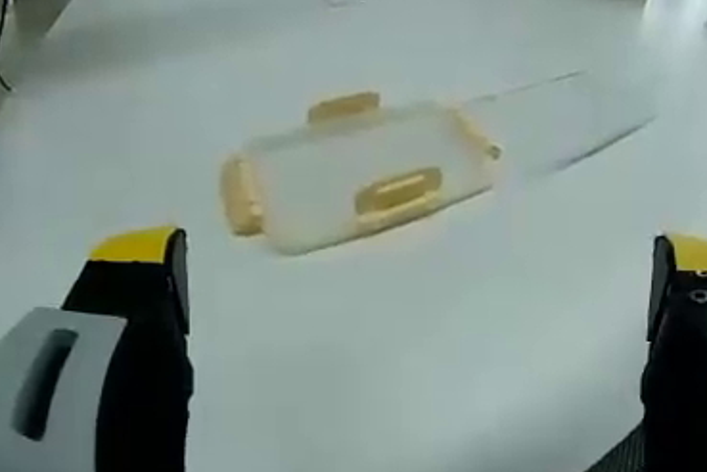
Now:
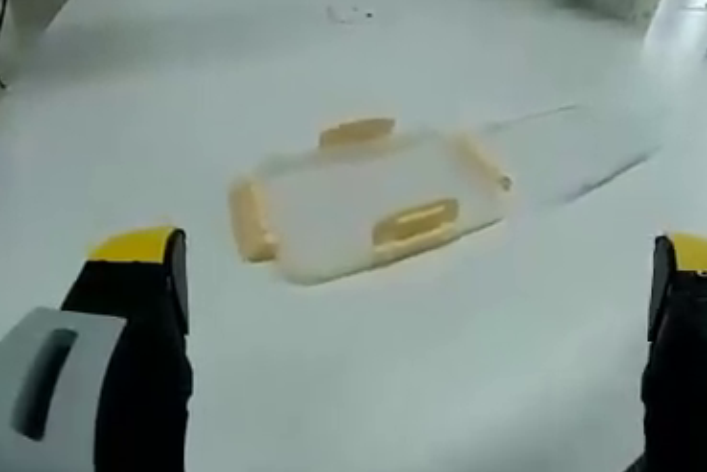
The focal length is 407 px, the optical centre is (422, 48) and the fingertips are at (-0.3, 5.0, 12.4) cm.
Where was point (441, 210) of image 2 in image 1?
[422, 178]
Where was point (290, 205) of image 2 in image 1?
[279, 180]
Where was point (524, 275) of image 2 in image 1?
[511, 243]
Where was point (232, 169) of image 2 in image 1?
[224, 149]
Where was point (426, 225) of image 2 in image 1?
[408, 194]
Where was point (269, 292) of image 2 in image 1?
[258, 264]
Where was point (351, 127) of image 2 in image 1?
[338, 102]
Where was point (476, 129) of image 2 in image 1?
[467, 101]
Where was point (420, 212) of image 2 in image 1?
[401, 181]
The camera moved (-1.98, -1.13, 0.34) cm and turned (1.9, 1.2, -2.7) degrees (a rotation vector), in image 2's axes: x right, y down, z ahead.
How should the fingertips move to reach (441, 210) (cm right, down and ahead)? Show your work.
In image 1: (422, 178)
Lens distortion: small
With the camera's turn undone = (422, 178) rotated by (-1.9, -1.2, 2.7) degrees = (407, 193)
Disparity in x = 407 - 441 = -34 px
Pixels from centre = 407 - 422 = -15 px
Depth = (focal length * move right - pixels from centre * move ahead) / disparity = (407 * (-1.98) - (-15) * 0.34) / (-34) = (-805.86 - (-5.1)) / (-34) = -800.76 / (-34) = 23.6 cm
Right of the camera ≈ 1.2 cm
Down from the camera ≈ 9.9 cm
Offset = (right, down, depth) - fingertips = (1.2, 9.9, 23.6) - (-0.3, 5.0, 12.4) = (1.5, 4.9, 11.2) cm
Between the fingers? no
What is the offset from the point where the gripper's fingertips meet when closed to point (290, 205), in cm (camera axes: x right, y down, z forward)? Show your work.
In image 1: (279, 180)
Lens distortion: large, but it mostly cancels out here
With the camera's turn undone = (279, 180) rotated by (-1.9, -1.2, 2.7) degrees = (261, 189)
Disparity in x = 261 - 290 = -29 px
Pixels from centre = 261 - 422 = -161 px
Depth = (focal length * move right - pixels from centre * move ahead) / disparity = (407 * (-1.98) - (-161) * 0.34) / (-29) = (-805.86 - (-54.74)) / (-29) = -751.12 / (-29) = 25.9 cm
Right of the camera ≈ -9.2 cm
Down from the camera ≈ 10.9 cm
Offset = (right, down, depth) - fingertips = (-9.2, 10.9, 25.9) - (-0.3, 5.0, 12.4) = (-8.9, 5.9, 13.5) cm
Between the fingers? no
